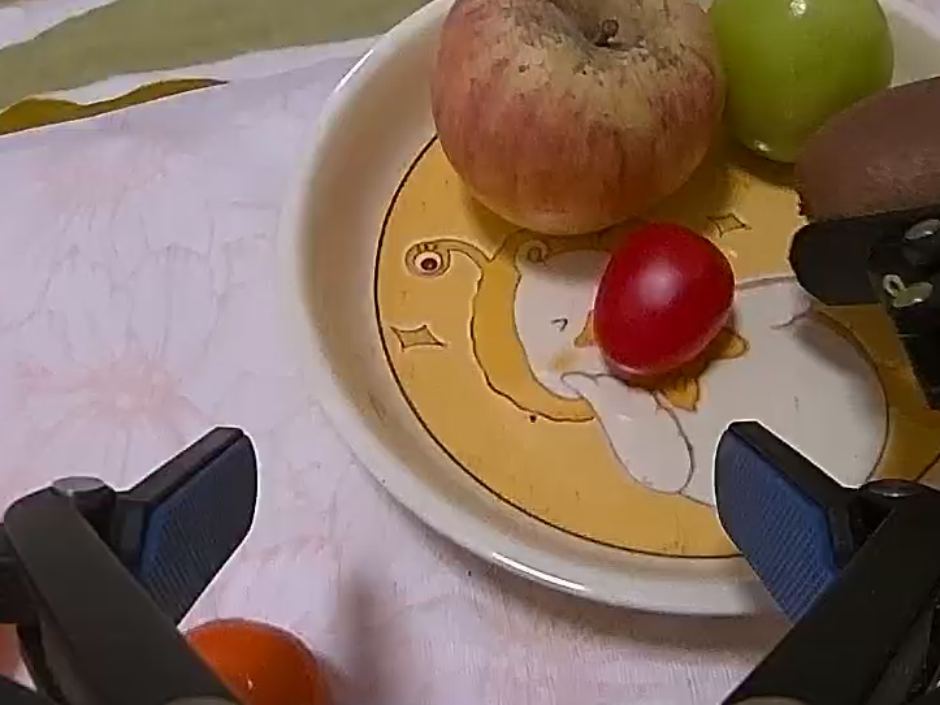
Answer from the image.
Q1. If this photo were printed as a transparency, would the kiwi appear on the left or right when viewed face-up?
A1. right

Q2. Which way does the red tomato seen at <666, 293> travel if it's shoved inward, toward the photo's middle, right or left?
A2. left

Q3. Which of the two gets the smaller horizontal pixel coordinate, the kiwi or the red tomato seen at <666, 293>?
A3. the red tomato

